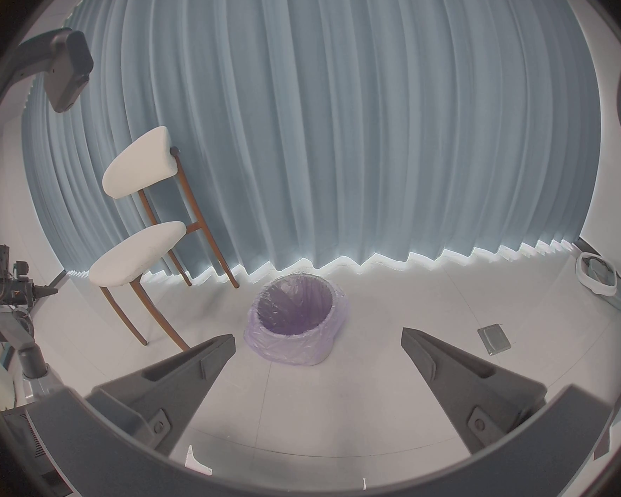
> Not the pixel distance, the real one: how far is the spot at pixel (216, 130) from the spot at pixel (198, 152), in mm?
152mm.
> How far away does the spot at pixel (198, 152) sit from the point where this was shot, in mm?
716mm.
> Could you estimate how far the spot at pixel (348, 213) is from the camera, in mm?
838mm.
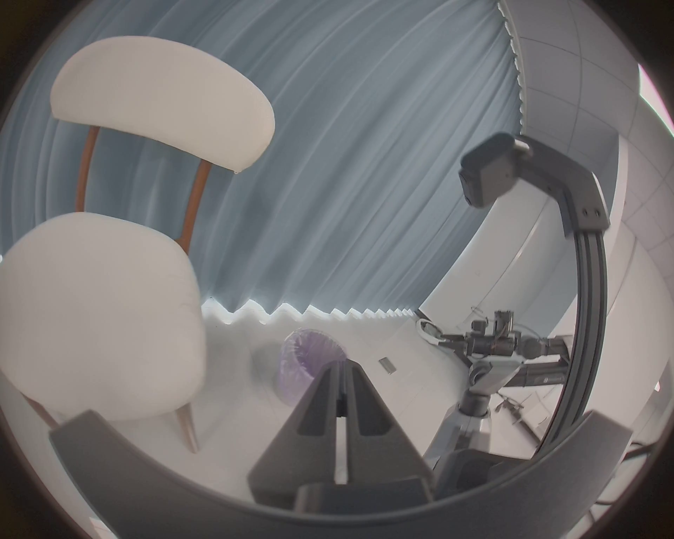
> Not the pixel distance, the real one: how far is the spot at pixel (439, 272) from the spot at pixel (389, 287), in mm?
831mm.
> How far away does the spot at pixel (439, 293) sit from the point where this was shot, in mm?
2110mm.
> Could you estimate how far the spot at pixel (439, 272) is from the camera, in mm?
1860mm.
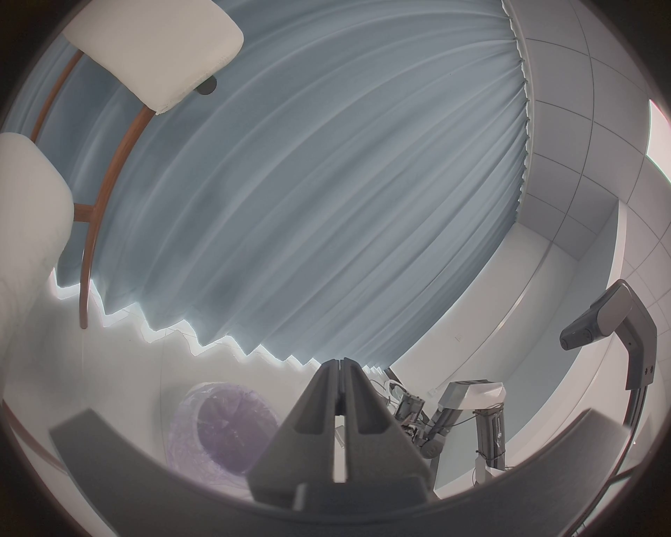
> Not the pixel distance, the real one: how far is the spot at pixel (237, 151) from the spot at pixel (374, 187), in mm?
469mm.
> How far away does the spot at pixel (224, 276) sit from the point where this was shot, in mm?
590mm.
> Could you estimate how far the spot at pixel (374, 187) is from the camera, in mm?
626mm.
